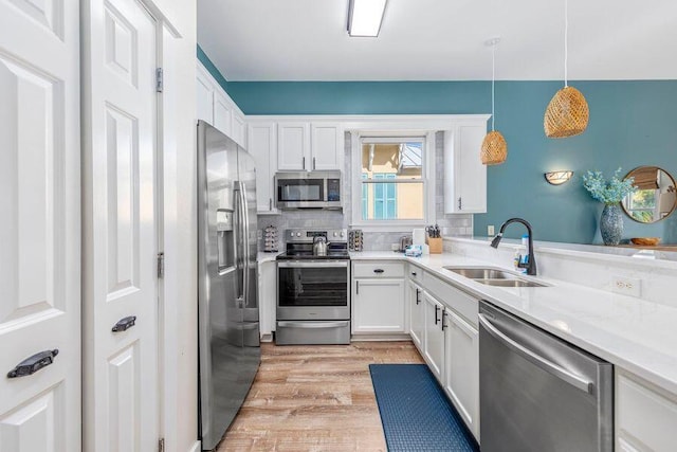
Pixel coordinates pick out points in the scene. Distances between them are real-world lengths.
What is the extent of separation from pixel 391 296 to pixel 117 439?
2429 mm

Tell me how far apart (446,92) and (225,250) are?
3.23 m

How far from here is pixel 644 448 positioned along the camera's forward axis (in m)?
0.75

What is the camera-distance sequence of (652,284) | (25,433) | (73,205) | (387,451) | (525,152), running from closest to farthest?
(25,433) < (73,205) < (652,284) < (387,451) < (525,152)

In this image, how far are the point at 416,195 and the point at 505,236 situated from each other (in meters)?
1.18

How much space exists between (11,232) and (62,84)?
1.42 ft

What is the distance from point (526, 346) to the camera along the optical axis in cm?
114

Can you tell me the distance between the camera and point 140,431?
121 cm

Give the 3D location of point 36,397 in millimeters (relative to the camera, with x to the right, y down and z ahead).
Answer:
(-773, 439, 794)

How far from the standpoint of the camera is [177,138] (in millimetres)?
1458

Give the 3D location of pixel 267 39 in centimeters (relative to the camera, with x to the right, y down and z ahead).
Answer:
(-65, -170, 284)

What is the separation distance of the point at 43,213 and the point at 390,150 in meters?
3.43

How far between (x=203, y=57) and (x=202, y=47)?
4.1 inches

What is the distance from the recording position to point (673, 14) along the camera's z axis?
258cm

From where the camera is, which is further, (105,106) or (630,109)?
(630,109)

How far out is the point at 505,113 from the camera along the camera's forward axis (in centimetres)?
376

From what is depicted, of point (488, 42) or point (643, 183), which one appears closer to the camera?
point (488, 42)

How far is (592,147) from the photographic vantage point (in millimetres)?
3787

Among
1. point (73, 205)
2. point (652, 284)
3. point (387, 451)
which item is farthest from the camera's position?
point (387, 451)

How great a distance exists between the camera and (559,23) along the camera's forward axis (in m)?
2.65

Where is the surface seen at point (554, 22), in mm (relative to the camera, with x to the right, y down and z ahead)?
(1843, -1730, 2643)

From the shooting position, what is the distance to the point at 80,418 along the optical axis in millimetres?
943

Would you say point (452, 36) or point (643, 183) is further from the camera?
point (643, 183)
